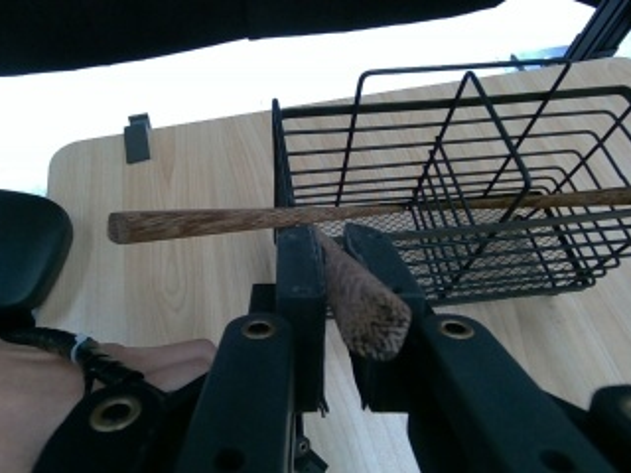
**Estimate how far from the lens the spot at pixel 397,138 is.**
Around 392 millimeters.

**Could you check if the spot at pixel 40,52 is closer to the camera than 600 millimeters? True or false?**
False.

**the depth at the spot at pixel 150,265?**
Around 317 millimeters.

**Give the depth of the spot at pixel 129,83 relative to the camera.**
Around 1187 millimeters.

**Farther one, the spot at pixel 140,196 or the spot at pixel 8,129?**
The spot at pixel 8,129.

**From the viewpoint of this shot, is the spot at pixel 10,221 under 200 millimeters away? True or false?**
False.

